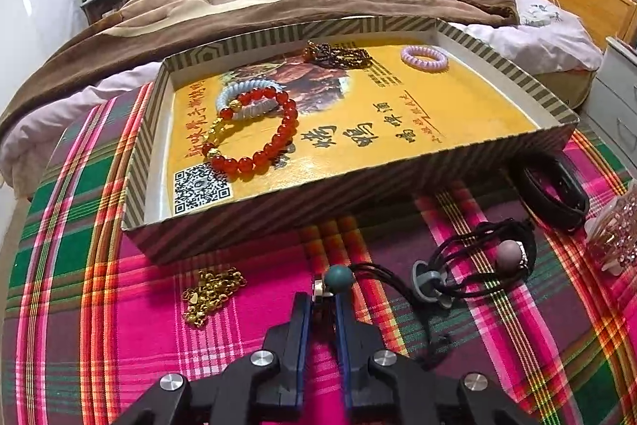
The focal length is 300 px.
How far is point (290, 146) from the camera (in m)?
0.188
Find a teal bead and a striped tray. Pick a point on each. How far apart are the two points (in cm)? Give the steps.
Teal bead: at (337, 280), depth ≈ 12.0 cm
Striped tray: at (180, 237), depth ≈ 12.9 cm
Gap across the image ≈ 7.6 cm
Depth gap = 12.9 − 12.0 = 0.9 cm
Distance = √(gap across the image² + depth gap²) = √(7.6² + 0.9²) = 7.7 cm
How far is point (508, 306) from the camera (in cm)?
12.5
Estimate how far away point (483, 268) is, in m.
0.139
